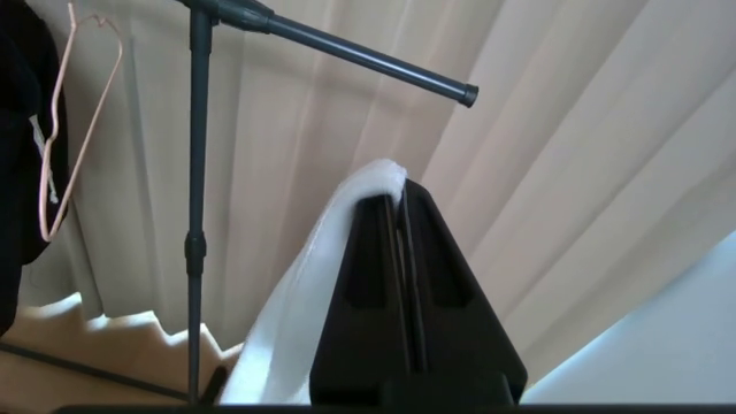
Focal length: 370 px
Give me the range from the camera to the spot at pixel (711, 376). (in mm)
694mm.
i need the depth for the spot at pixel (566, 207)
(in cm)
75.0cm.
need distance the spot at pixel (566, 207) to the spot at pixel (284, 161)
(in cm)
60.1cm.
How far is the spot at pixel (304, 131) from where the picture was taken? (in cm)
78.6cm.
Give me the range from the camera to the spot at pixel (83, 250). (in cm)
105.4cm.
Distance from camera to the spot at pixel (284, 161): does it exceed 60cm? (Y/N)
Y.
